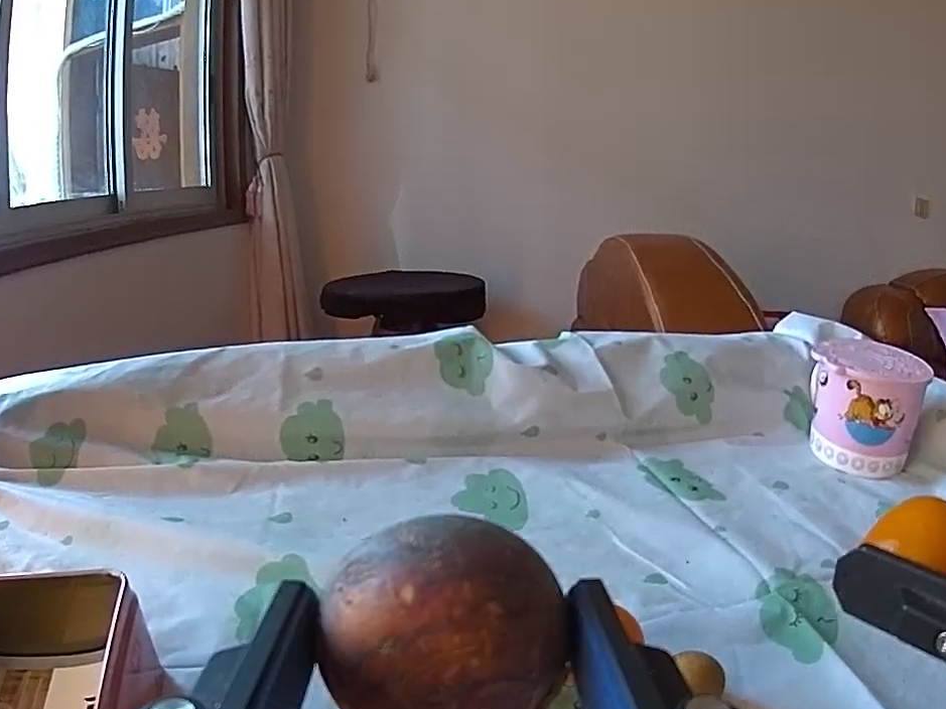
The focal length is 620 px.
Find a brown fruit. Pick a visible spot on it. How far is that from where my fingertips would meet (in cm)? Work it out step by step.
Where the fingertips would meet: at (439, 598), depth ≈ 13.1 cm
Brown fruit: at (444, 652), depth ≈ 9.6 cm
Ahead = object depth − fingertip depth = 9.6 − 13.1 = -3.5 cm
Right of the fingertips ≈ 0.1 cm
Down from the fingertips ≈ 0.0 cm
Distance = √(ahead² + right² + down²) = √((-3.5)² + 0.1² + 0.0²) = 3.5 cm
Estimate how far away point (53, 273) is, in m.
1.281
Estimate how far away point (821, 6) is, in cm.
177.8
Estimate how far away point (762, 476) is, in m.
0.385
